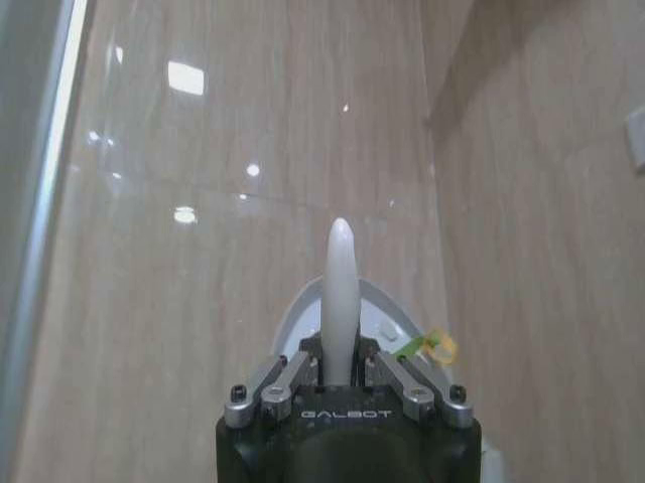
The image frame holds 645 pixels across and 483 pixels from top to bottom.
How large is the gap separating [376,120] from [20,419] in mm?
1130

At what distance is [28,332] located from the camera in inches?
26.38

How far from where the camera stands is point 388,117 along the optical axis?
122.1 cm

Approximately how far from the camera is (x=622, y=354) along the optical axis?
0.645 metres

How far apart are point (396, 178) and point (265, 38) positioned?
0.569 metres

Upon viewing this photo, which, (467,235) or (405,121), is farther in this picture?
(405,121)

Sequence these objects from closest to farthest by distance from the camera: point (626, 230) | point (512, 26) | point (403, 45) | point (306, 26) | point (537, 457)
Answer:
point (626, 230) < point (537, 457) < point (512, 26) < point (306, 26) < point (403, 45)

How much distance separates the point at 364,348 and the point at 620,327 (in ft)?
2.467

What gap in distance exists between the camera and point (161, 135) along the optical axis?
34.10 inches

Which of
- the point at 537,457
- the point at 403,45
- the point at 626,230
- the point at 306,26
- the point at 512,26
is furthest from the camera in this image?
the point at 403,45

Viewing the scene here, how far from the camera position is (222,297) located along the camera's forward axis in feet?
2.723

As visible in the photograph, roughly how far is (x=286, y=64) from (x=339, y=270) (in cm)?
101.7

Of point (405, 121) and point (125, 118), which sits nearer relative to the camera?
point (125, 118)

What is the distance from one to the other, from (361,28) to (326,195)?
0.564 metres

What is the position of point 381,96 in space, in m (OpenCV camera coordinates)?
(0.215, -0.426, 1.230)

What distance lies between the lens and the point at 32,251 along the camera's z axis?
68.9 centimetres

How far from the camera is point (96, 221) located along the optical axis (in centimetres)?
76.1

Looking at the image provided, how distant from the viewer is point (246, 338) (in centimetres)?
83.4

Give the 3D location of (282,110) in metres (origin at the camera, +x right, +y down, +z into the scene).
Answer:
(-0.134, -0.328, 1.045)

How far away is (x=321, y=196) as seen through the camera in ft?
3.432

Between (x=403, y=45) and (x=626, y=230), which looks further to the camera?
(x=403, y=45)

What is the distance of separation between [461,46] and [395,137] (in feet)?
1.073

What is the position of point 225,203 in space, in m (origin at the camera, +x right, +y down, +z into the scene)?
(-0.275, -0.088, 0.905)
